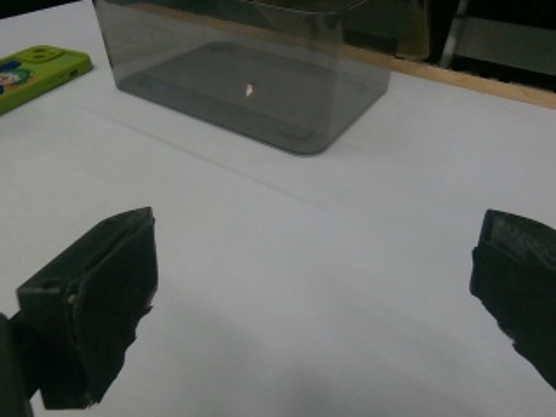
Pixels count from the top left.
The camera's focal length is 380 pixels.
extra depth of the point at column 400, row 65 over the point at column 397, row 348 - 24.3 centimeters.
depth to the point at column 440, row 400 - 15.5 centimeters.
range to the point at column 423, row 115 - 33.3 centimeters.
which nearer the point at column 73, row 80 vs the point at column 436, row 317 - The point at column 436, row 317.
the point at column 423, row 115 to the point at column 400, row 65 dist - 11.0 centimeters.
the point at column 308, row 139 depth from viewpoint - 26.9 centimeters.
